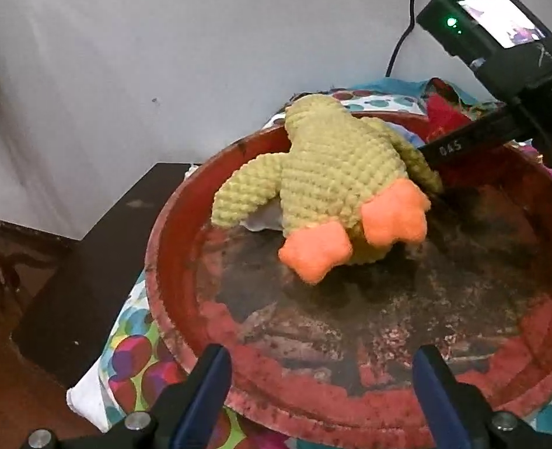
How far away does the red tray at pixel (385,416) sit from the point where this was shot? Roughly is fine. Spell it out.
Seventeen centimetres.
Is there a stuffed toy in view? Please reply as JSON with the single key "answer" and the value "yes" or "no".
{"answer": "yes"}
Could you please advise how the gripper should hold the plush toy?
Gently, around its soft body
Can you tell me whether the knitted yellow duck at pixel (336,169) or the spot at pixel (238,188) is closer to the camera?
The knitted yellow duck at pixel (336,169).
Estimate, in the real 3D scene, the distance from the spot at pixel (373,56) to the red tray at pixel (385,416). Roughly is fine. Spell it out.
Forty-eight centimetres.
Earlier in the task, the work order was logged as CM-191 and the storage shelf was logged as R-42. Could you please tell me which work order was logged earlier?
The work order logged earlier was CM-191.
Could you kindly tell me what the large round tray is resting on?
The tray is resting on a table covered with a colourful patterned cloth.
